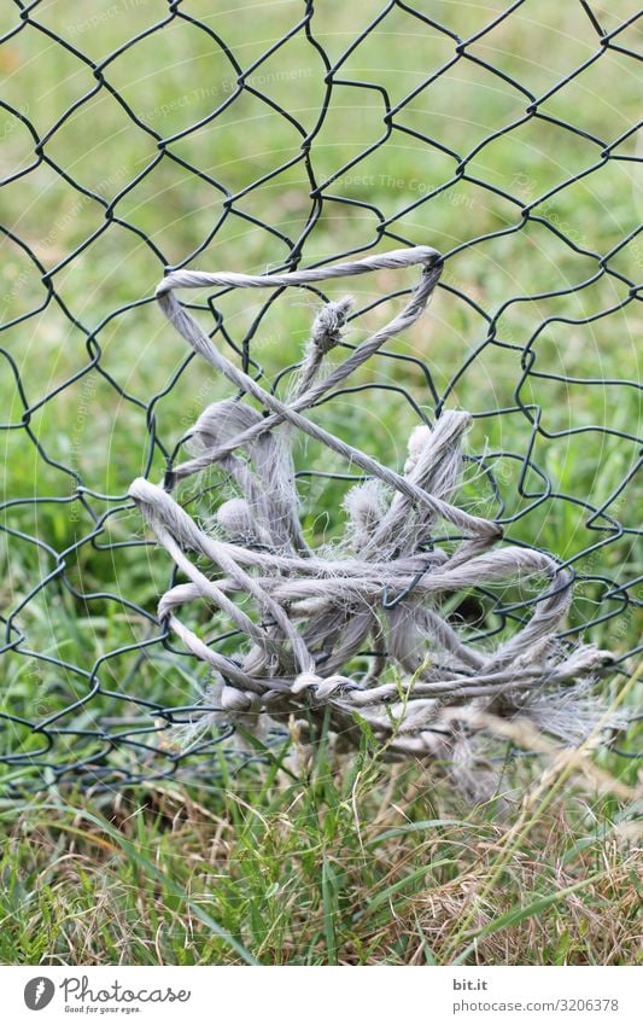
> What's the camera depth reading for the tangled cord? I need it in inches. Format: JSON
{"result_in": 31.8}
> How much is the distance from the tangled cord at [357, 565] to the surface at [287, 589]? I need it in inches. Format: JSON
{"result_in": 1.5}
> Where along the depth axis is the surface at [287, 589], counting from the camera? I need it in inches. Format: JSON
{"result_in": 31.4}
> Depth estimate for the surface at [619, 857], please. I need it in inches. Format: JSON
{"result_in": 34.1}
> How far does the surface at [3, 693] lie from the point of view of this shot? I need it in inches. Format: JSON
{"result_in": 39.3}
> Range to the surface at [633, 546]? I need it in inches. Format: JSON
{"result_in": 41.2}
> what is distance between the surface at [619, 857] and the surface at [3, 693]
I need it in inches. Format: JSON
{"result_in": 15.4}
